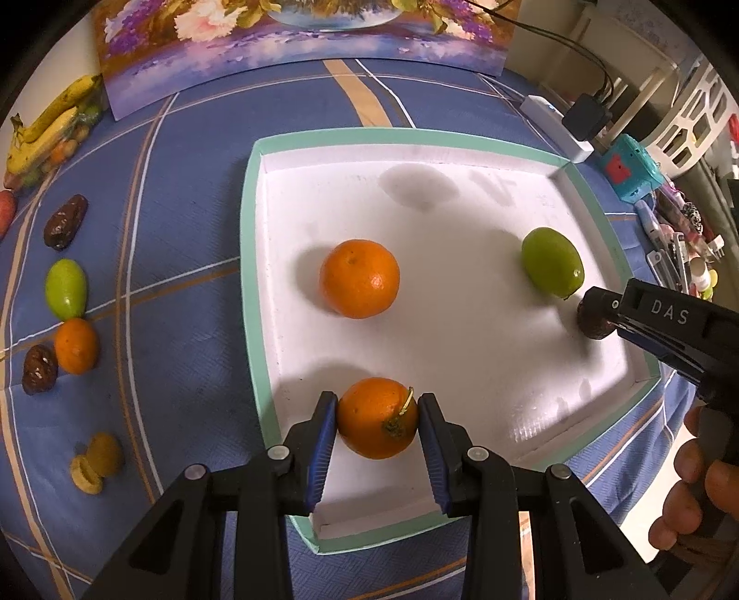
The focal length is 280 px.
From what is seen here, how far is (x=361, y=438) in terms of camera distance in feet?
0.335

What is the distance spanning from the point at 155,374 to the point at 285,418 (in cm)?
8.1

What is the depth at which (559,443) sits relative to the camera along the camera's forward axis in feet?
0.450

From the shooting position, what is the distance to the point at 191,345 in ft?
0.427

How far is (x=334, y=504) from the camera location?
11.8 cm

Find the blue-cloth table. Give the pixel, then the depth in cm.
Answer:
(184, 184), 15.5 cm

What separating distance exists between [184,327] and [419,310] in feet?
0.430

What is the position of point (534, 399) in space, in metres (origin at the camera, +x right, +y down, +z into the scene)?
(0.098, 0.046, 0.150)

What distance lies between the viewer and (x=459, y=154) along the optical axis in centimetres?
18.7

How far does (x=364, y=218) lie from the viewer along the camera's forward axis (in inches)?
6.48

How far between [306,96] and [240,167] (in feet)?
0.360

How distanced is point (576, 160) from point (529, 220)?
20.0cm

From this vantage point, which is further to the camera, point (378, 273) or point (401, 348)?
point (401, 348)

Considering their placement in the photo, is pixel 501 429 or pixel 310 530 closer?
pixel 310 530

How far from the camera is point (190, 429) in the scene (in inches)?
4.64

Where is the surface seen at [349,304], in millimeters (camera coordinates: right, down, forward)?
(-10, -8, 122)

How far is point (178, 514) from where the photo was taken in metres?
0.048
